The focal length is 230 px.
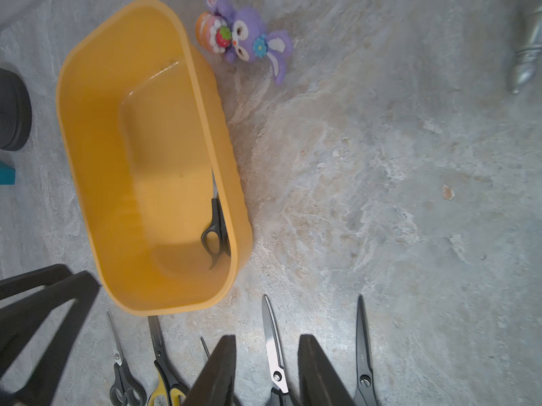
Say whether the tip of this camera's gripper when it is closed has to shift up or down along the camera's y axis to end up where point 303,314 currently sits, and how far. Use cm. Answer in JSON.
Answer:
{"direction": "down", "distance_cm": 5.4}

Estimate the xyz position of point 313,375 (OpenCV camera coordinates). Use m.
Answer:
(0.013, 0.050, 0.069)

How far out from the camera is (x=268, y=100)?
23.1 centimetres

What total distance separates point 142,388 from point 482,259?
0.440m

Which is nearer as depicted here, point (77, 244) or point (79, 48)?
point (79, 48)

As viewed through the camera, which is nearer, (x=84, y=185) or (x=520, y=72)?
(x=520, y=72)

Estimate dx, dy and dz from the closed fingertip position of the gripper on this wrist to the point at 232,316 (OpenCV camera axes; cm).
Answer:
(-4.5, 7.0, 17.0)

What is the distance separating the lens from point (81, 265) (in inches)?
13.64

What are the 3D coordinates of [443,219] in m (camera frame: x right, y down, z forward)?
(0.143, 0.013, 0.191)

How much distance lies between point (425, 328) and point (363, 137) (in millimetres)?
167

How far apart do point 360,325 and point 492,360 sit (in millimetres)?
102

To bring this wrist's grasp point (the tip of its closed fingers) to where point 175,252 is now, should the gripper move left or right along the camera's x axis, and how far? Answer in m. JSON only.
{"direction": "left", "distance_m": 0.117}

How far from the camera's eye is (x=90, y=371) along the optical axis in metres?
0.357

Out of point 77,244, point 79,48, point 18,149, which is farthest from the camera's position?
point 18,149

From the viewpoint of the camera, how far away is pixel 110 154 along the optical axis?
0.270 m

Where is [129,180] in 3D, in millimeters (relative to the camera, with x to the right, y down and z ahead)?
(-177, -25, 284)

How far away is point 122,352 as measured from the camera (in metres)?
0.330

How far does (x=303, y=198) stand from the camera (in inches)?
8.94

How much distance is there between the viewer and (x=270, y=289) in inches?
9.65

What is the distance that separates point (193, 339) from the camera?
284 mm

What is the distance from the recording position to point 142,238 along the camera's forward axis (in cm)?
28.0

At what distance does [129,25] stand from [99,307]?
0.354 metres

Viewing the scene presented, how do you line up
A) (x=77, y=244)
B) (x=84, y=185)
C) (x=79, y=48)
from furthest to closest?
(x=77, y=244)
(x=84, y=185)
(x=79, y=48)

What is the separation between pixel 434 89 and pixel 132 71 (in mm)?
296

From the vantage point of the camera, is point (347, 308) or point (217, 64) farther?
point (217, 64)

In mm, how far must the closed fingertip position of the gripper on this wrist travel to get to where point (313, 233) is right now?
143

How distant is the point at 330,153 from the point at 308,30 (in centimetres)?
10.5
